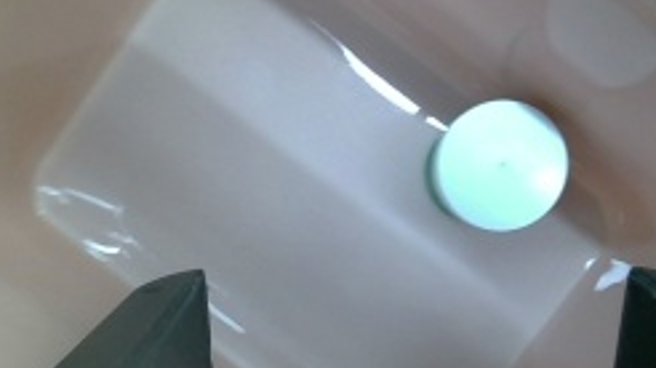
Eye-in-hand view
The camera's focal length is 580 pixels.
The white cap seen at (497, 161) sits 17.5 cm from the camera.
The width of the white cap seen at (497, 161) is 4.1 cm.
